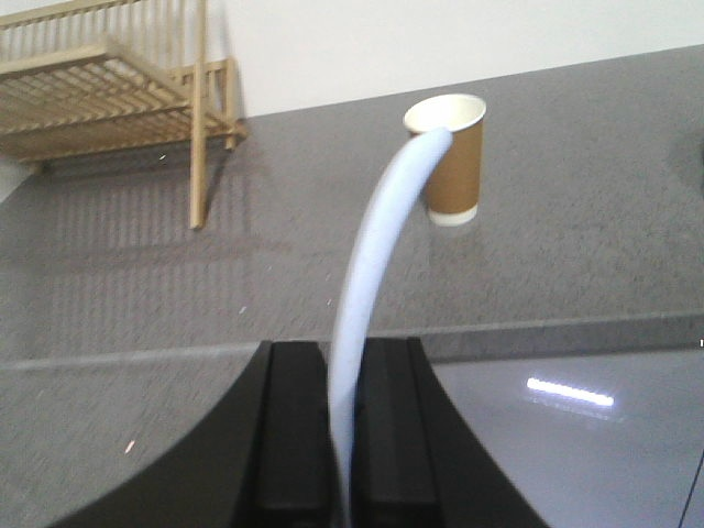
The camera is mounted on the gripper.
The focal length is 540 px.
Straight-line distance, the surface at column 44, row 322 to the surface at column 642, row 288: 668 millimeters.
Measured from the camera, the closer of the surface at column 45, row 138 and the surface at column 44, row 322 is the surface at column 44, row 322.
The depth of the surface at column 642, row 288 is 514 millimeters.
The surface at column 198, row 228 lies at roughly 767 millimeters from the camera.
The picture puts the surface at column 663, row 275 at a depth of 521 millimeters.
